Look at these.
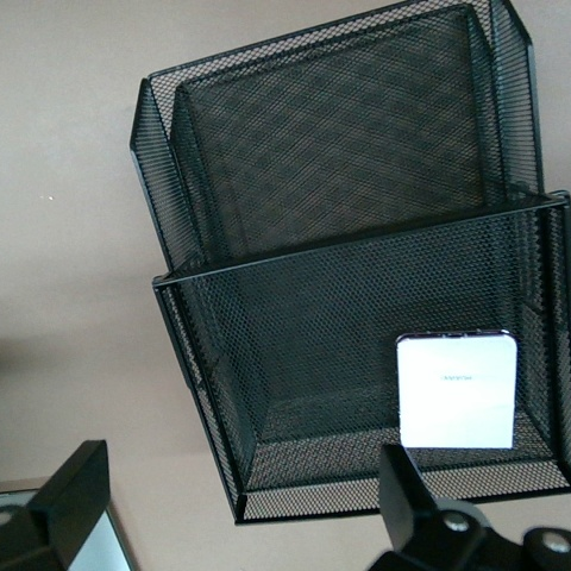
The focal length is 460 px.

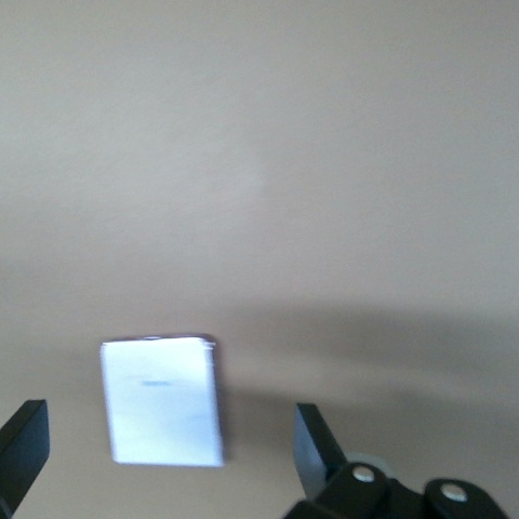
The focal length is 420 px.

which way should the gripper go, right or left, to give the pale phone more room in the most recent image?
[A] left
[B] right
B

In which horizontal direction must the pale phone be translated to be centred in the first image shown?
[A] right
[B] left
B

